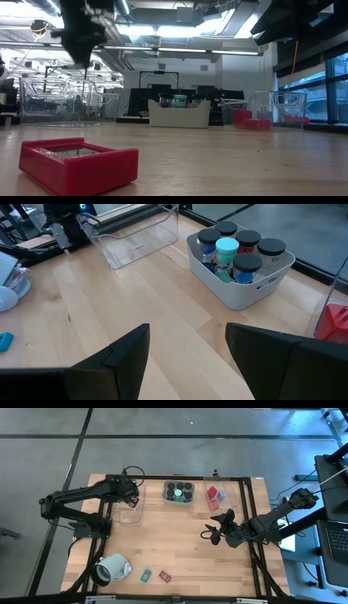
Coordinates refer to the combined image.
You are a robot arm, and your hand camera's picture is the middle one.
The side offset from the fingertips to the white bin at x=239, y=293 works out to 10.7cm right.
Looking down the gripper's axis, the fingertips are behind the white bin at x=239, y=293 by 20.4cm.
